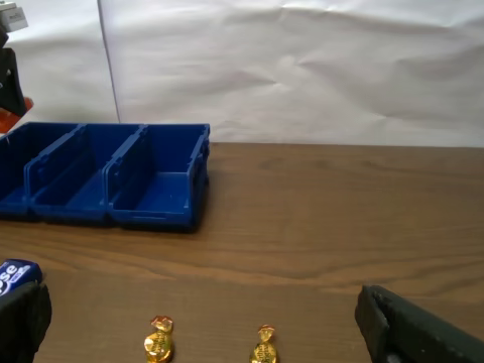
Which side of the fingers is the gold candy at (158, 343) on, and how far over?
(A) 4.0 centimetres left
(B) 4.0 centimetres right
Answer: A
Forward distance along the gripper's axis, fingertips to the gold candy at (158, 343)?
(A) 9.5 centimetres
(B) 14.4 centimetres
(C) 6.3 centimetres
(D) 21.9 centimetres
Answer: A
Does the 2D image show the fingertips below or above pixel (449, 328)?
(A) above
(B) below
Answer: A
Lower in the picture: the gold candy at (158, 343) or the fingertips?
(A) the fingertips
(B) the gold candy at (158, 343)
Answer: B
